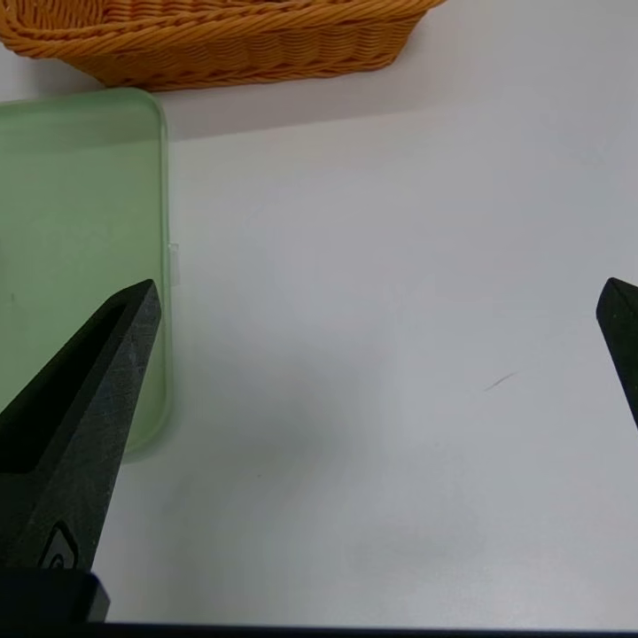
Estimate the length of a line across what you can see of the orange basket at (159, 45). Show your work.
True size ~ 25.8 cm
Edges: (4, 45), (404, 45)
Size in pixels = 404 - 4 = 400 px
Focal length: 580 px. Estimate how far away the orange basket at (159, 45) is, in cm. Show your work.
Depth = focal length * true size / size in pixels = 580 * 25.8 / 400 = 37.4 cm
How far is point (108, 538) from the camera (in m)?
0.33
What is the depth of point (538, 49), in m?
0.43
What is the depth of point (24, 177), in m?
0.41
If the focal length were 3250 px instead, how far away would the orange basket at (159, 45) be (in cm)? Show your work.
Depth = focal length * true size / size in pixels = 3250 * 25.8 / 400 = 209.6 cm
